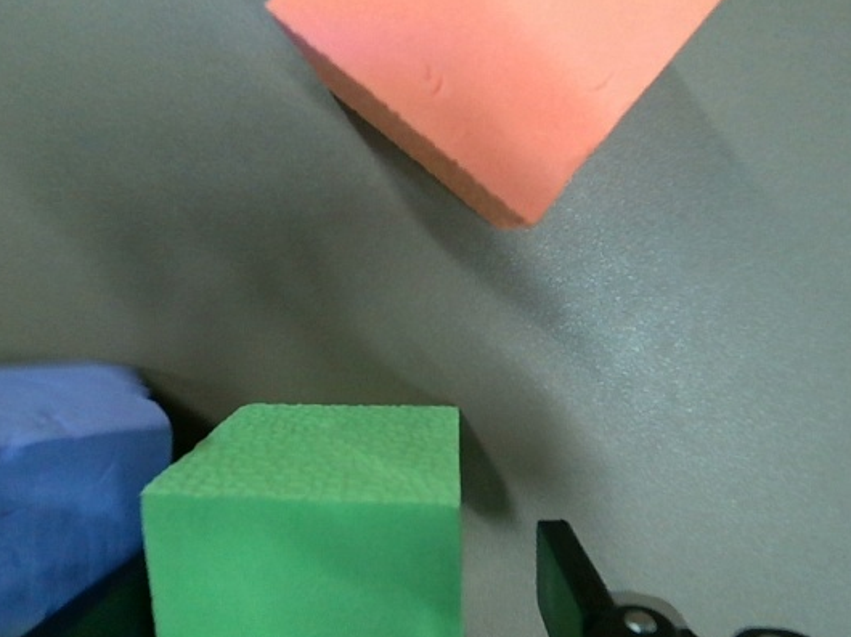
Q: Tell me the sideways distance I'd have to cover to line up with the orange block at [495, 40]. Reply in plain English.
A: The horizontal offset in the image from the tool tip to the orange block at [495, 40] is 2.6cm right.
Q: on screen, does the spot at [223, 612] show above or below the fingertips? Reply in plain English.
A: In the shot, the spot at [223, 612] is below the fingertips.
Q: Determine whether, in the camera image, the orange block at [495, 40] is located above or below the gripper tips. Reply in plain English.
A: In the camera image, the orange block at [495, 40] is above the gripper tips.
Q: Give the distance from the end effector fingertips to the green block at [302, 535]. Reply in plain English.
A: Right now, the green block at [302, 535] is 6.0cm from the gripper tips.
